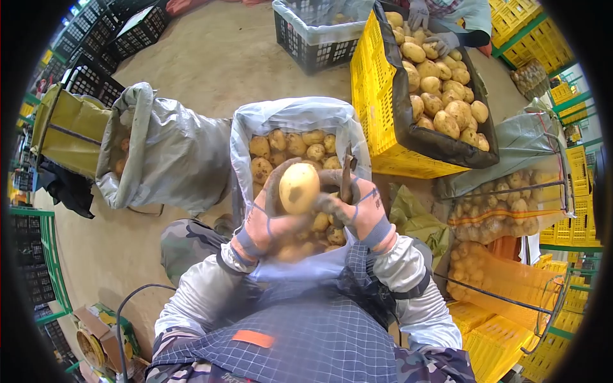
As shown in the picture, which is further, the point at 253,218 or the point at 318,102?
the point at 318,102

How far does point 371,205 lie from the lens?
26.3cm

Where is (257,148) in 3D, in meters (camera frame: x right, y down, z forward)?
(-0.174, -0.155, 0.615)

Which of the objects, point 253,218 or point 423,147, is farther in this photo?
point 423,147

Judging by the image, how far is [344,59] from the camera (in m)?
0.855

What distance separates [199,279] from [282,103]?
0.467 metres

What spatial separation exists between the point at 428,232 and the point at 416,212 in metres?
0.091

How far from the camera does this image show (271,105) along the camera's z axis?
19.18 inches

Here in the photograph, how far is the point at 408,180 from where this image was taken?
83.5cm

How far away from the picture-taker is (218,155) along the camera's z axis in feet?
1.968

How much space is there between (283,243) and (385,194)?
18.68 inches

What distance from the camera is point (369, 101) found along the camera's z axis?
24.29 inches

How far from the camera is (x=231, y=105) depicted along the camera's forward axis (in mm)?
824

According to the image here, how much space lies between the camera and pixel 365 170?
520 millimetres

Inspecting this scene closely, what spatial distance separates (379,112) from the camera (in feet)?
1.830

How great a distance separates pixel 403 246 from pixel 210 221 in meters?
0.740

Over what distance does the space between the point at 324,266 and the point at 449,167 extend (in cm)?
55.1

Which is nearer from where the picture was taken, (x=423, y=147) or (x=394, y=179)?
(x=423, y=147)

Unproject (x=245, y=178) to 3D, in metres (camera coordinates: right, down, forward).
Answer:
(-0.175, -0.047, 0.510)

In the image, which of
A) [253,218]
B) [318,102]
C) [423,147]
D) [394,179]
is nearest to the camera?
[253,218]

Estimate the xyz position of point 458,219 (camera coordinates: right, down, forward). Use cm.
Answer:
(70.9, 11.4, 74.3)

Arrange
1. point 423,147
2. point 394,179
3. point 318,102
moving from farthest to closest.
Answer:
point 394,179
point 318,102
point 423,147

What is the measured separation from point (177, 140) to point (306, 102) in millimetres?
359
